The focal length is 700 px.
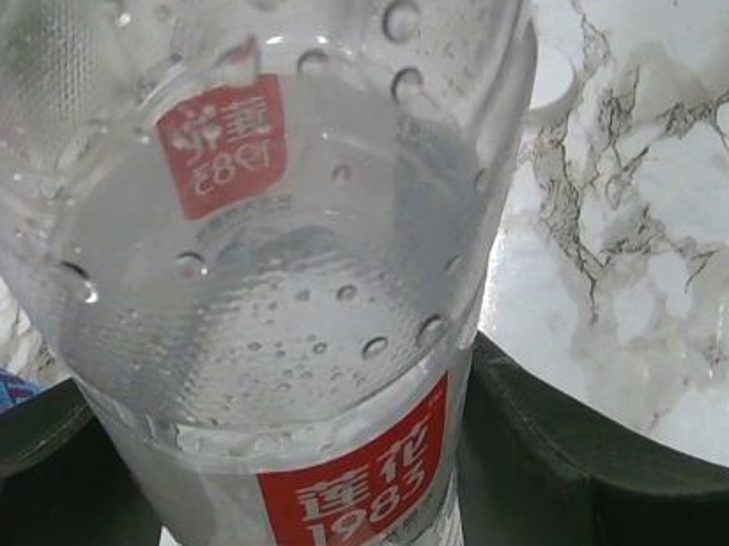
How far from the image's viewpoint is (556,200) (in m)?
0.290

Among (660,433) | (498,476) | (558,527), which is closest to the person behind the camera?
(558,527)

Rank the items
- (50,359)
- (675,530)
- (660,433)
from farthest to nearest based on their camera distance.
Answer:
(50,359) > (660,433) > (675,530)

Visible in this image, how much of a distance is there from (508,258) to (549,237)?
1.9 cm

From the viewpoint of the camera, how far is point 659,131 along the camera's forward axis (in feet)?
0.964

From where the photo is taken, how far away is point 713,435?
23.7 cm

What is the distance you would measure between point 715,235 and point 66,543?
0.256 metres

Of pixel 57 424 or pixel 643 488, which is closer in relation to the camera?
pixel 643 488

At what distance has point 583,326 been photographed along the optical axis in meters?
0.264

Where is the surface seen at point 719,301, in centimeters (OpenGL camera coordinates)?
(12.9, -1.0, -25.6)

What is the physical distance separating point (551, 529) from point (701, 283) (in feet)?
0.712

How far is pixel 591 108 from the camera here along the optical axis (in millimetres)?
307

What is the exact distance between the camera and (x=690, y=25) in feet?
1.032

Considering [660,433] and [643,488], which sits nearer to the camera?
[643,488]

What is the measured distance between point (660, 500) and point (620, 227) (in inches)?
9.72

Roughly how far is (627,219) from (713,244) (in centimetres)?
3.3

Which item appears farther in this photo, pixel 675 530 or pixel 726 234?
pixel 726 234

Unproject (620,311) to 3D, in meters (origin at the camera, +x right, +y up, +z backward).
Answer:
(0.096, -0.014, -0.263)

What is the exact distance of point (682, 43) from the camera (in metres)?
0.311

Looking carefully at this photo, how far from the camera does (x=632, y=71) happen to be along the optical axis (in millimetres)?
311

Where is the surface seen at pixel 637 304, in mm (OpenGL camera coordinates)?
(102, -12, -263)

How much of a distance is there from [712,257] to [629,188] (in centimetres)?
4.2

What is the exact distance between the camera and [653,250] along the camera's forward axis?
0.888 ft
